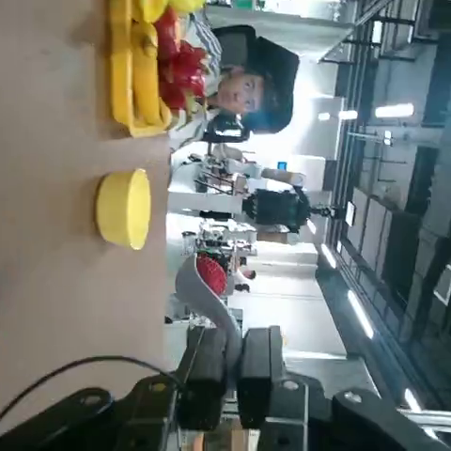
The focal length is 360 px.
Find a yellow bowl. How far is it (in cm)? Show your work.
Position in the image: (124, 209)
Endpoints: (123, 171), (123, 245)
Size in the image = 245 - 171 = 74 px
Physical size ~ 10.2 cm
Distance = focal length * physical size / size in the image = 360 * 10.2 / 74 = 49.6 cm
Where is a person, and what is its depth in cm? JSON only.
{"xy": [253, 89], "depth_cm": 142.3}
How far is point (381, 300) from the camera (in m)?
5.88
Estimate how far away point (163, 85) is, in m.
0.62
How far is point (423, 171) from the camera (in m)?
5.51
